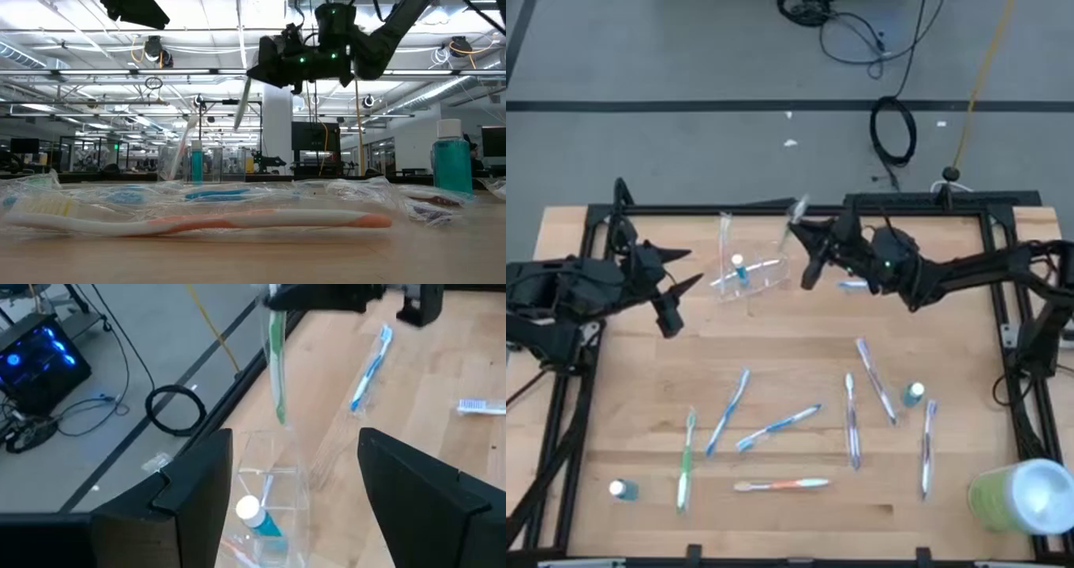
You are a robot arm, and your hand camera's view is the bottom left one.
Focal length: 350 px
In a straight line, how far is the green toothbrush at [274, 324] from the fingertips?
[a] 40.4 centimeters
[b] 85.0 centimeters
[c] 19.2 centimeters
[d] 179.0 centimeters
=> [c] 19.2 centimeters
